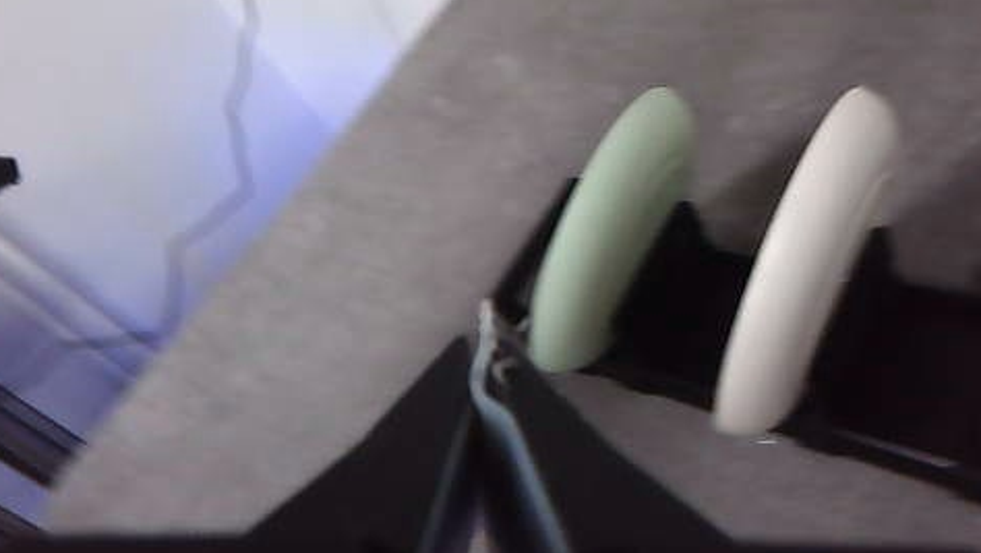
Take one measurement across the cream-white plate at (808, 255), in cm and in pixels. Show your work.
True size: about 19.0 cm
Edges: (732, 433), (878, 93)
Size in pixels = sqrt((878 - 732)^2 + (433 - 93)^2) = 370 px
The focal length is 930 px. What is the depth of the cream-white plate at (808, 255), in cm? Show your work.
Distance from the camera = focal length * true size / size in pixels = 930 * 19.0 / 370 = 47.8 cm
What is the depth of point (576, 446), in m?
0.097
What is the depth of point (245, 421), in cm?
83.5
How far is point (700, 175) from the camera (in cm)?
74.9
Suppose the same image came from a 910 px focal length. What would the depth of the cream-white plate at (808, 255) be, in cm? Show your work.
Distance from the camera = focal length * true size / size in pixels = 910 * 19.0 / 370 = 46.7 cm
